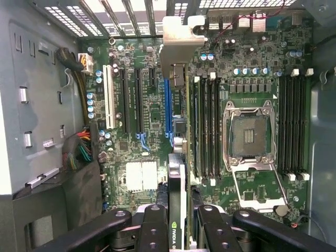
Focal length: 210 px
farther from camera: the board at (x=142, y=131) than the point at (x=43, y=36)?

Yes

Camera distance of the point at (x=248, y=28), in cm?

Approximately 26.3 centimetres.

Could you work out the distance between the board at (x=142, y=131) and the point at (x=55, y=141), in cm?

It's about 10.9 centimetres.

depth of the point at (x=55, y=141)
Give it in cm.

Close to 22.3 centimetres.

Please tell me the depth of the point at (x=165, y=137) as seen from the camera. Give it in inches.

I'd estimate 11.8 inches.

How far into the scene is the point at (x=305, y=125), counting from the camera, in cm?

Roughly 30.0 centimetres from the viewpoint.

